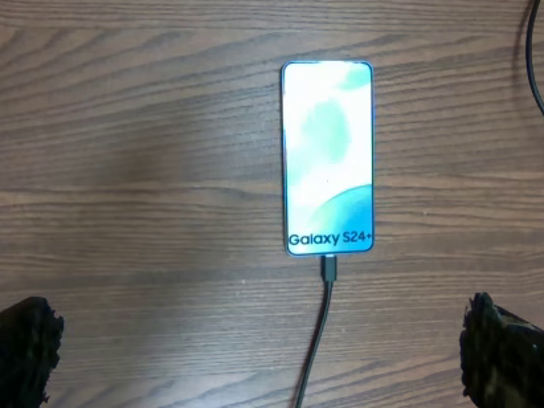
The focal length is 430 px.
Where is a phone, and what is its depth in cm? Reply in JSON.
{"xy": [327, 85], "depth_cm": 34.6}
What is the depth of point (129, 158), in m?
0.34
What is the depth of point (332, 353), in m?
0.37
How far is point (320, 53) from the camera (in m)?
0.35
